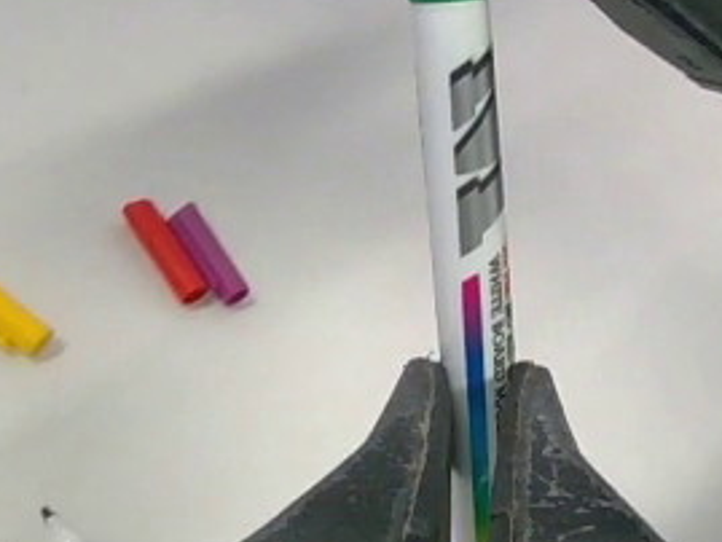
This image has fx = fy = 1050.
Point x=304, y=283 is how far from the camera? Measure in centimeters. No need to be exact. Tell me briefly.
Estimated at 42 cm.
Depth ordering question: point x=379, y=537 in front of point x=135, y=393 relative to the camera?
Yes
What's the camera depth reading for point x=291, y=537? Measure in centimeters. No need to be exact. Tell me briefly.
Its depth is about 9 cm.
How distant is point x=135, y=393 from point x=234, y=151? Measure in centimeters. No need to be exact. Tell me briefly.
approx 12 cm
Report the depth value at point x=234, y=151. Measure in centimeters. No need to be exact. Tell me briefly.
Approximately 44 cm.
